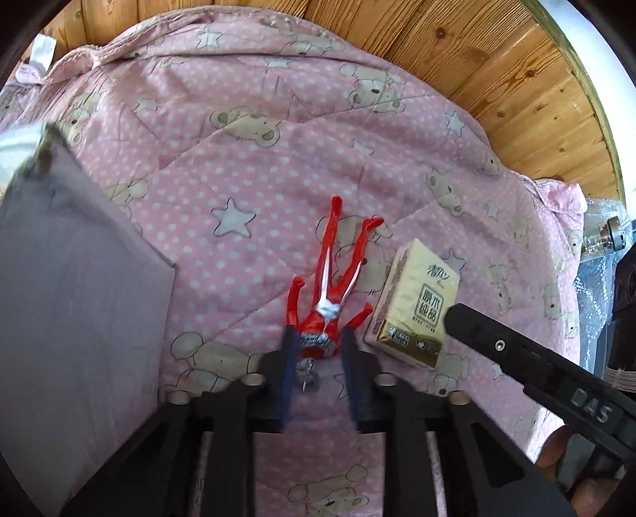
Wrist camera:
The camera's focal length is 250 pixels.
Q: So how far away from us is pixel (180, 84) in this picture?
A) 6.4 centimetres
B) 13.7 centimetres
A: B
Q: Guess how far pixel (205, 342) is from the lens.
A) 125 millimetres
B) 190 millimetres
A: A
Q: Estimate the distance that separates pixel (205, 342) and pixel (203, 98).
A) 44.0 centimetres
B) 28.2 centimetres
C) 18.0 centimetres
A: C
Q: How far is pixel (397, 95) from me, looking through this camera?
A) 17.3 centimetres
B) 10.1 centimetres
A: A
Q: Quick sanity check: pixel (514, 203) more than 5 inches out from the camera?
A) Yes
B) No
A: A
